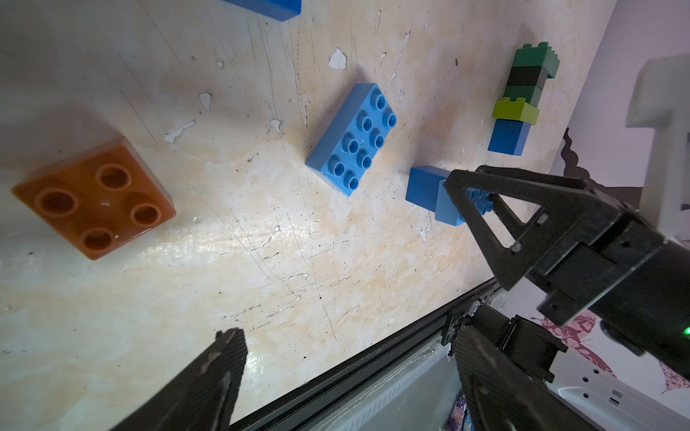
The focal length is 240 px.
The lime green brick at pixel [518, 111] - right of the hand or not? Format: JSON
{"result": true}
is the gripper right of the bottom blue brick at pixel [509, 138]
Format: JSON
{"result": false}
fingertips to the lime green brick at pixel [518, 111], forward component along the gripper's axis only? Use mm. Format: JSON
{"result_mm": 237}
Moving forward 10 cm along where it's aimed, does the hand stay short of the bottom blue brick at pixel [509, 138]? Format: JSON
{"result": true}
